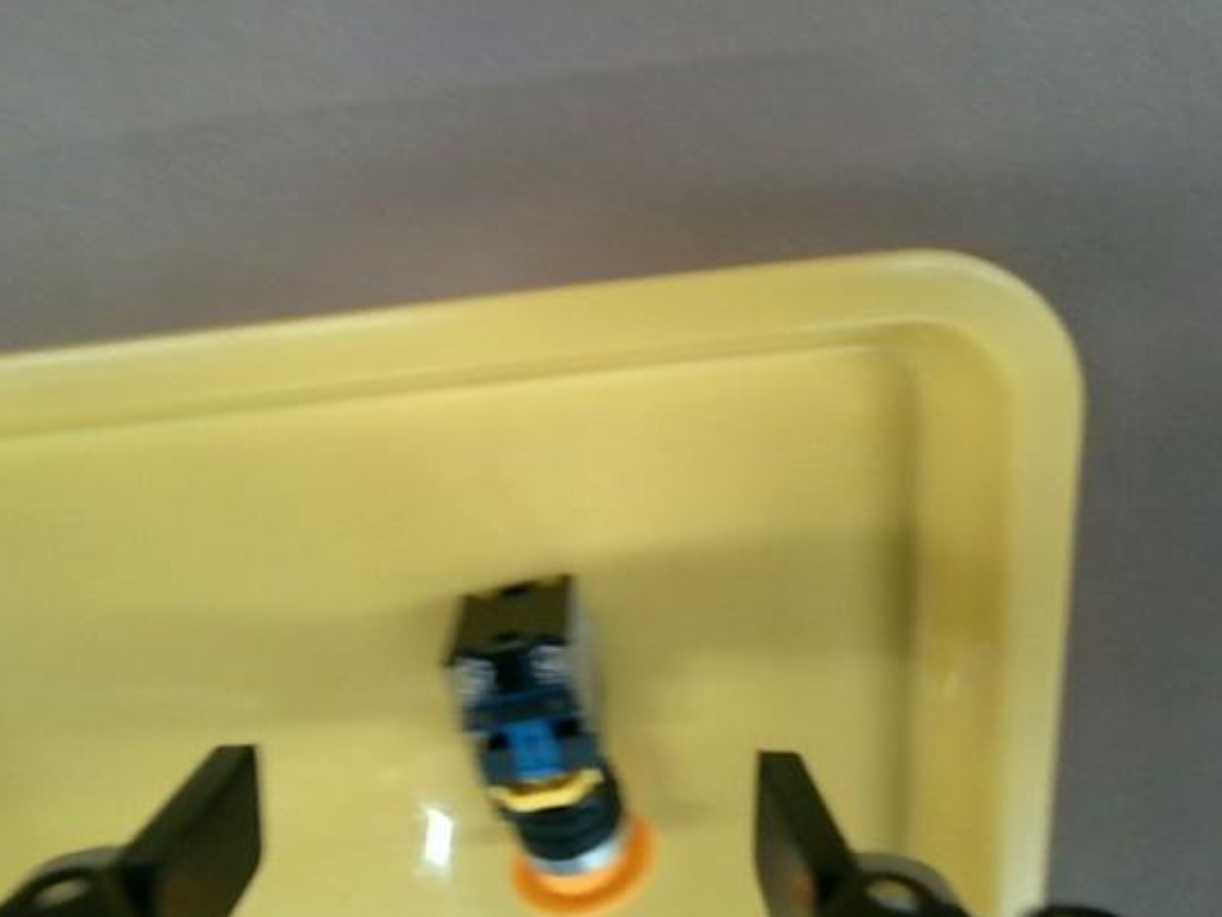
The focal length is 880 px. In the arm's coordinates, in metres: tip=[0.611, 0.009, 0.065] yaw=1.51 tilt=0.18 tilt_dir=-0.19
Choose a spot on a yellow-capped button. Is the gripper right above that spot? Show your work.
Yellow-capped button: at (538, 749)
Where the gripper would land: (528, 689)
Error right in the image ≈ 0.002 m
Error up in the image ≈ -0.015 m
Image right, in the arm's axes = (cos(yaw), sin(yaw)) = (cos(1.51), sin(1.51)) = (0.061, 0.998)
Image up, in the arm's axes = (-sin(yaw), cos(yaw)) = (-0.998, 0.061)
Move = error right × image right + error up × image up = 0.002 × (0.061, 0.998) + (-0.015) × (-0.998, 0.061) = (0.015, 0.001) m
Target = tip + move = (0.611, 0.009) + (0.015, 0.001) = (0.626, 0.010) m
Distance to move = √(0.015² + 0.001²) = 0.015 m
Lined up (within 0.02 m)? 0.015 < 0.02, so yes
